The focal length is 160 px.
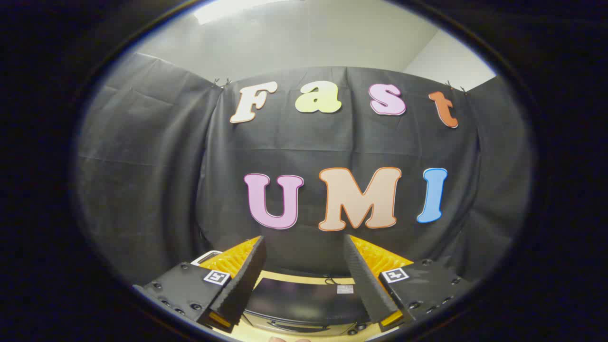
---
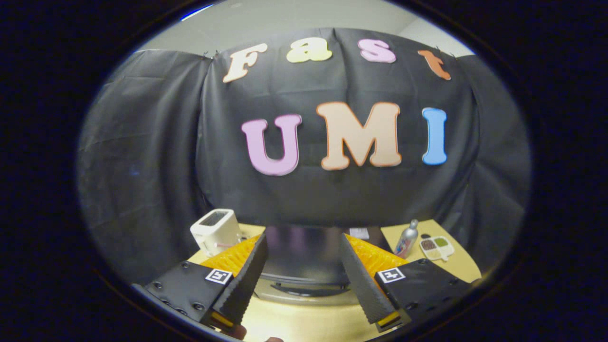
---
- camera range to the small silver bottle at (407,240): 15 inches
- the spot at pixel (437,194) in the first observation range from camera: 22 inches
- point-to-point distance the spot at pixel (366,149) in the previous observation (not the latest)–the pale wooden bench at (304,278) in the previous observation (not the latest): 30 inches
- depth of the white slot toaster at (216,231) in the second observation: 17 inches
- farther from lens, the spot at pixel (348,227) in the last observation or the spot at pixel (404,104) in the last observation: the spot at pixel (348,227) in the last observation
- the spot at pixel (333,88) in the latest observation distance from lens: 22 inches
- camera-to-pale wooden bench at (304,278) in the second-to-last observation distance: 24 inches
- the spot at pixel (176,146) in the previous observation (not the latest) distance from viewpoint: 25 inches
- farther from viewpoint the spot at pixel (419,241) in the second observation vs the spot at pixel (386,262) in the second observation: the spot at pixel (419,241) in the second observation
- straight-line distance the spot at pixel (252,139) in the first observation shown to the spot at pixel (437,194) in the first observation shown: 38 inches
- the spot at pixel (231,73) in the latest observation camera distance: 24 inches
